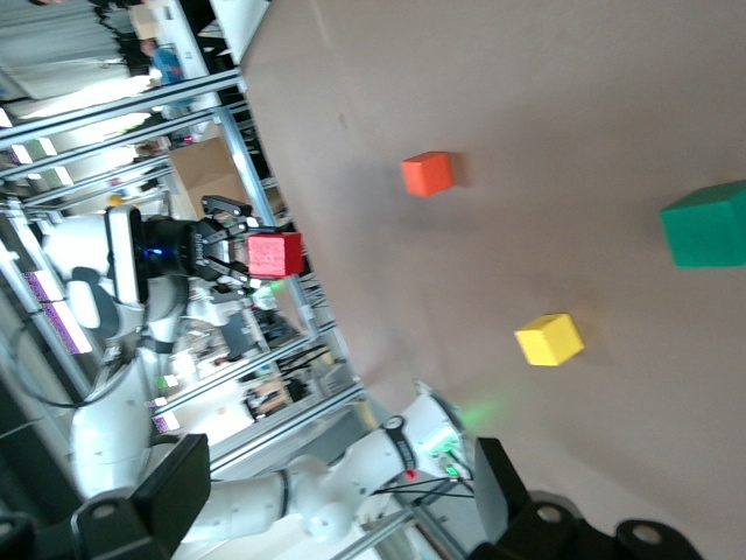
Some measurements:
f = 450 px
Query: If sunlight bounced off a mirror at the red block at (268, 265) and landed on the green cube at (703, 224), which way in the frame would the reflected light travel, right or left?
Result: Right
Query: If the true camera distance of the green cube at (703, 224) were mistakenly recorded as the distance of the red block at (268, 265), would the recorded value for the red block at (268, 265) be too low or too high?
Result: Too low
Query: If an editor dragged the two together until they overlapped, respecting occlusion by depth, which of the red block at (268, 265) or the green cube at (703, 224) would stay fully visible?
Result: The green cube
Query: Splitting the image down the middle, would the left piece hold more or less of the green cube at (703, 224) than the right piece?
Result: Less
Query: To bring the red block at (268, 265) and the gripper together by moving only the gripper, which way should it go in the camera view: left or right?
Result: Left
